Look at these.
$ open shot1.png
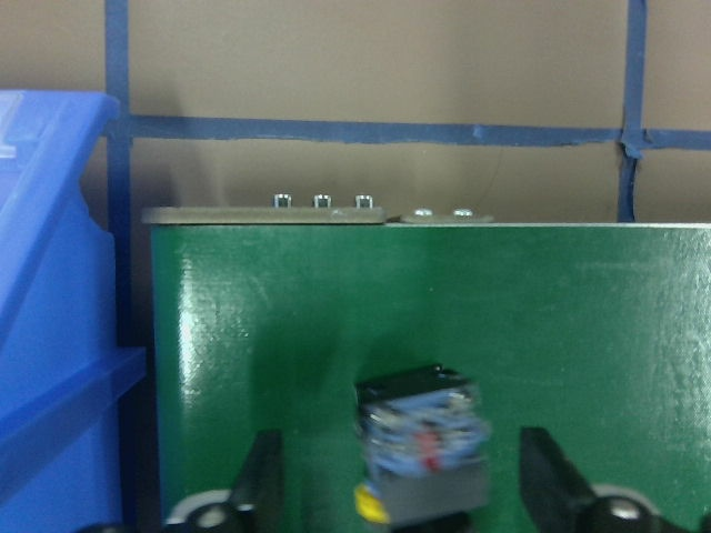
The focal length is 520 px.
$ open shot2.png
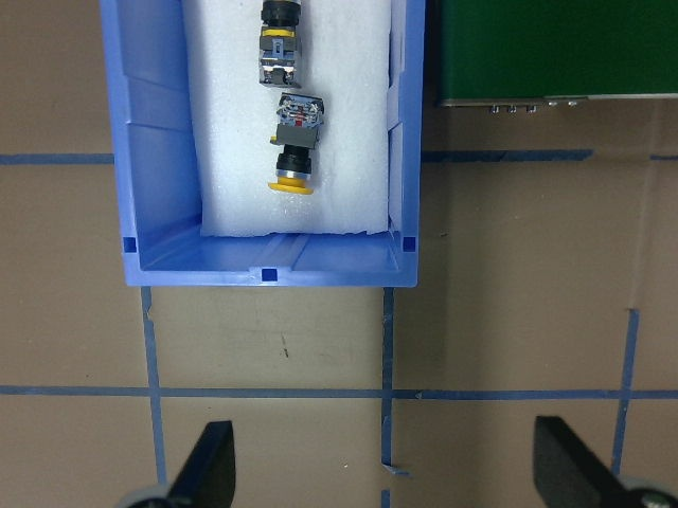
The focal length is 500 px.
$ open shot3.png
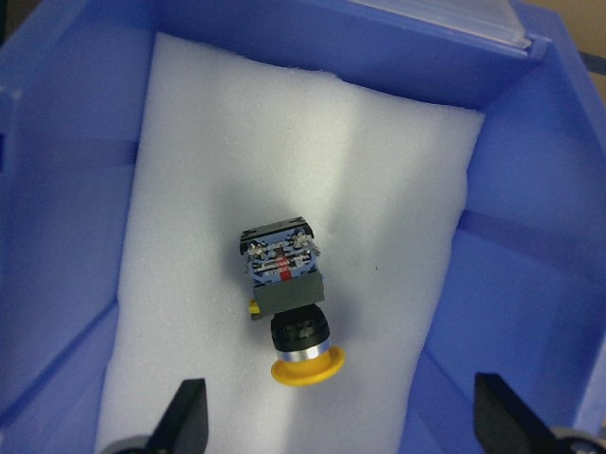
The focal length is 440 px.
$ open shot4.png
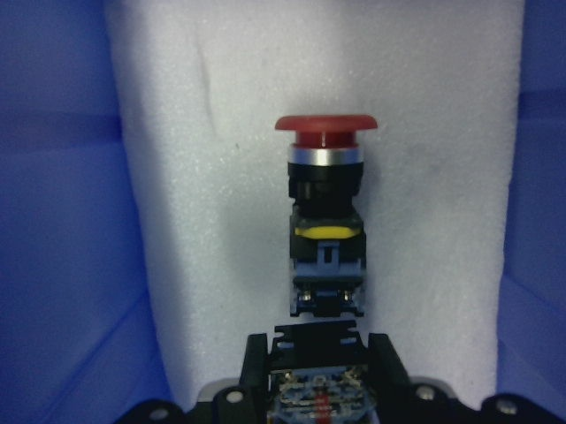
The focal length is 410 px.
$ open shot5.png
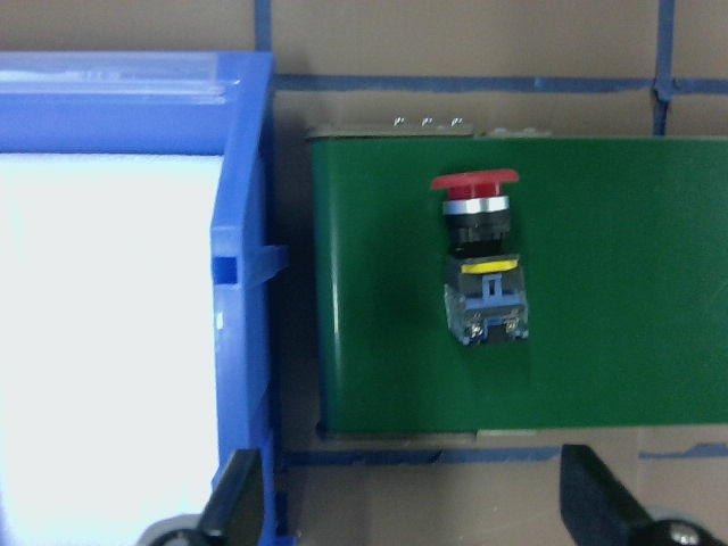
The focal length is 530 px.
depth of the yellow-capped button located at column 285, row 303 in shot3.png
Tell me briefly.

Around 0.207 m.

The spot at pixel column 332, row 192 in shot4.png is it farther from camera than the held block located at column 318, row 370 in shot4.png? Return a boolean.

true

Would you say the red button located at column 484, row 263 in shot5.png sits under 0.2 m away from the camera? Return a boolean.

false

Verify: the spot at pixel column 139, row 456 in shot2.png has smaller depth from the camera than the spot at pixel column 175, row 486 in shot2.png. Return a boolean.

false

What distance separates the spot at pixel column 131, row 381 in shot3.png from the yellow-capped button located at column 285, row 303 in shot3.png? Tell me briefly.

Roughly 0.098 m.

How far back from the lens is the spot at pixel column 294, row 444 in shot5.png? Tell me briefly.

That's 0.354 m.

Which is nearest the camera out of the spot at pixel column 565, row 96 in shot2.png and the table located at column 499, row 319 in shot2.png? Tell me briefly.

Pretty sure it's the spot at pixel column 565, row 96 in shot2.png.

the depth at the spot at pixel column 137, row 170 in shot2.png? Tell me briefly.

About 0.342 m from the camera.

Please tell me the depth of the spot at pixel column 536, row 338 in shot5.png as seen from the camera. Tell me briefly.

Roughly 0.282 m.

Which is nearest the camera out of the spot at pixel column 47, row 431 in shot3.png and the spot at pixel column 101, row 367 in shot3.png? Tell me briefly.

The closer one is the spot at pixel column 47, row 431 in shot3.png.

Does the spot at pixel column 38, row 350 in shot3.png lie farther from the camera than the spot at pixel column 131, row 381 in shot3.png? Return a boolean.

false

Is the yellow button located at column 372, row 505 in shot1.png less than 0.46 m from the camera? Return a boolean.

true

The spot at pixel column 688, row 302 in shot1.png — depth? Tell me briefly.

Maybe 0.208 m.

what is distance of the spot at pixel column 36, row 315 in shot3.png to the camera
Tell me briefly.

Depth: 0.140 m.

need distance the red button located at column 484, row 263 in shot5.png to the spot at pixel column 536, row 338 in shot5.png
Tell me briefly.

Roughly 0.055 m.

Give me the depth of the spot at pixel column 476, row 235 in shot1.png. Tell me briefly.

Approximately 0.197 m.

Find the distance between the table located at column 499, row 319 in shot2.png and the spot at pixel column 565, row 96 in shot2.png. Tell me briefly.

Roughly 0.221 m.

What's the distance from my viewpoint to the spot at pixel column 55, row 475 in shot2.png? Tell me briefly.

Depth: 0.557 m.

